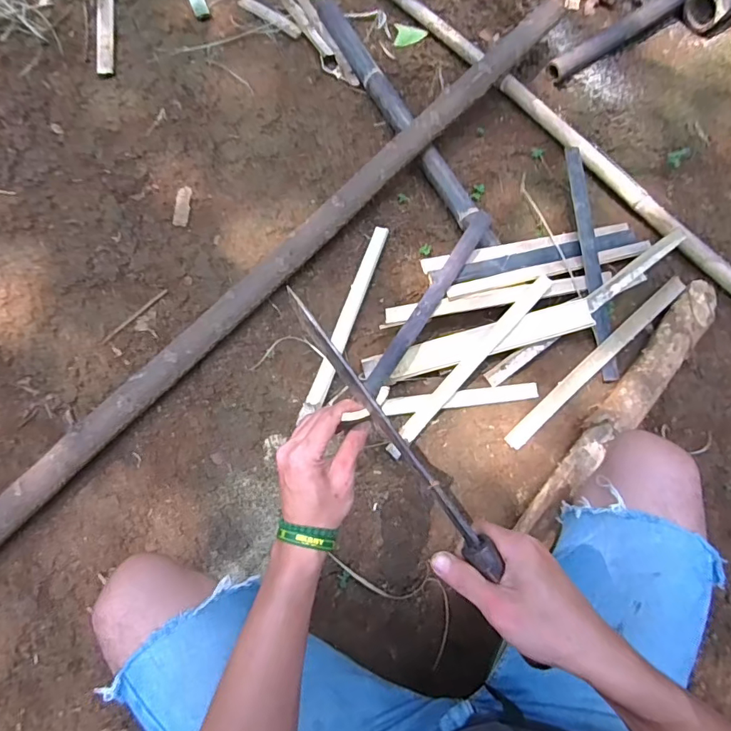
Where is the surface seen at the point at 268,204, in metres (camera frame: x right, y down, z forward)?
(-0.198, -0.327, 0.971)

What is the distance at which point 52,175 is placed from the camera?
97.4cm

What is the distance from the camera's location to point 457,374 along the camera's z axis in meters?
0.866

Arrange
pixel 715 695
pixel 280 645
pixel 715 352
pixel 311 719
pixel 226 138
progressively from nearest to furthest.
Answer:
pixel 280 645
pixel 311 719
pixel 715 695
pixel 715 352
pixel 226 138

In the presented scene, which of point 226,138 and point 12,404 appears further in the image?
point 226,138

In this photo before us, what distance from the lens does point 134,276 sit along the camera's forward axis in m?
0.936

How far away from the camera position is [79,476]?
84.1 cm

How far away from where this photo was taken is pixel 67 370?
887mm

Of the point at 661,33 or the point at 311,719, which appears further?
the point at 661,33

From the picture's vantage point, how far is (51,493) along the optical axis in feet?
2.617

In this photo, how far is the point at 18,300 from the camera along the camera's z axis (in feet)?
3.009

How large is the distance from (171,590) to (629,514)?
0.517m

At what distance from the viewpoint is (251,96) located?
103.0cm

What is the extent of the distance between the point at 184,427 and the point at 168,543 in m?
0.197

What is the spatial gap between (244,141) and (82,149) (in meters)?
0.330

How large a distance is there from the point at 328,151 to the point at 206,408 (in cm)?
58.3

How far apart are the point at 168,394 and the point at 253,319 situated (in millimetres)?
208

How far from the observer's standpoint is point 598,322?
875mm

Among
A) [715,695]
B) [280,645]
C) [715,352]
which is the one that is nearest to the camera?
[280,645]

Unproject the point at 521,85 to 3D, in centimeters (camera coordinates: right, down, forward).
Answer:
(32.8, -58.8, 100.1)

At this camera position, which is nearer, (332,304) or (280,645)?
(280,645)

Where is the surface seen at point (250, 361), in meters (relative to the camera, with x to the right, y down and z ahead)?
(-0.214, -0.008, 0.887)

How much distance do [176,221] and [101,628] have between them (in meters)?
0.741
